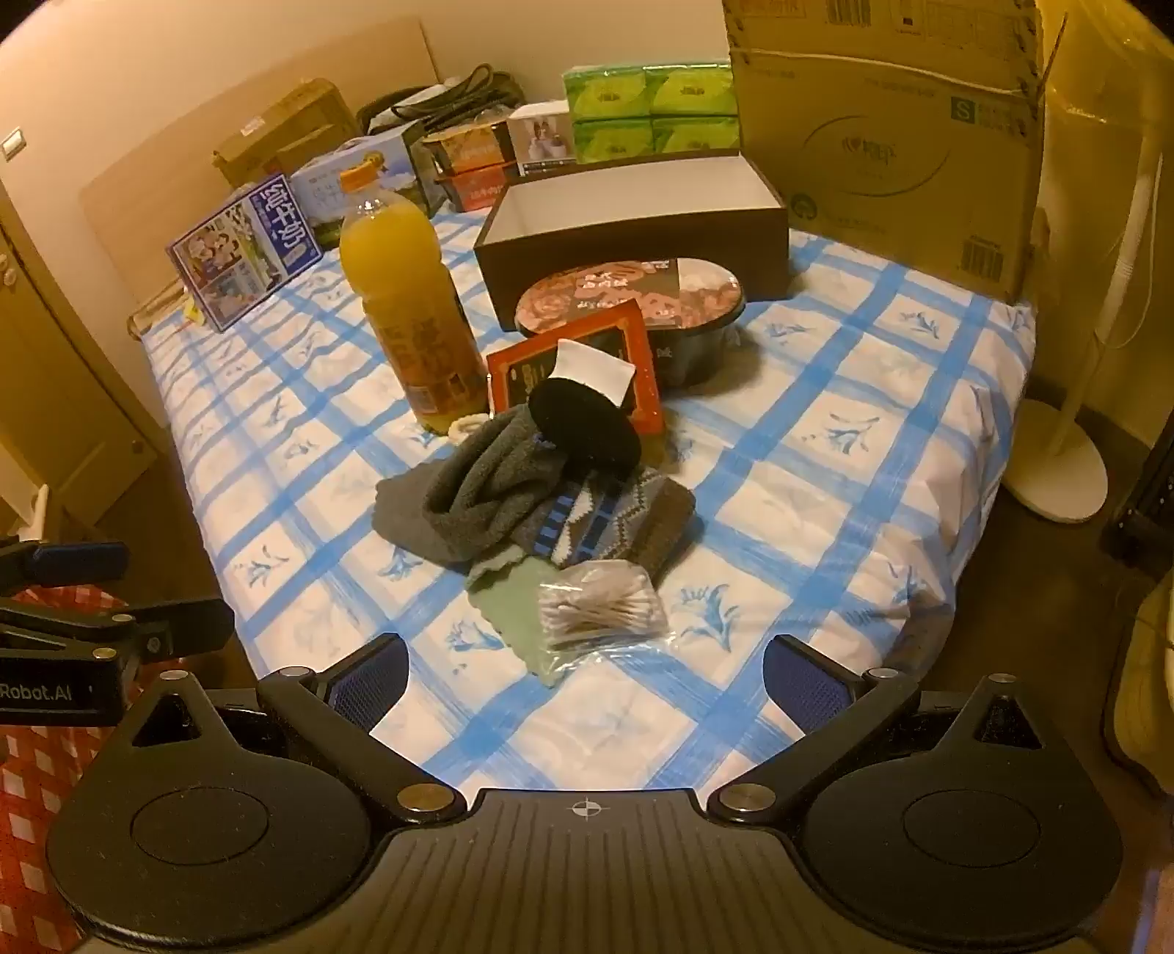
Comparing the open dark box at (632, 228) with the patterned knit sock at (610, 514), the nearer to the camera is the patterned knit sock.
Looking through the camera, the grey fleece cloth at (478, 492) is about 39.1 centimeters away.
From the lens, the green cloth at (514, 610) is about 39.0 centimeters away.
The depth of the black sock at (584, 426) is 37.6 centimeters.
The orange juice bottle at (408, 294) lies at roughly 42.9 centimeters from the camera.
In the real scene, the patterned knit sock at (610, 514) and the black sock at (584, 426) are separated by 6.4 centimeters, point to point.
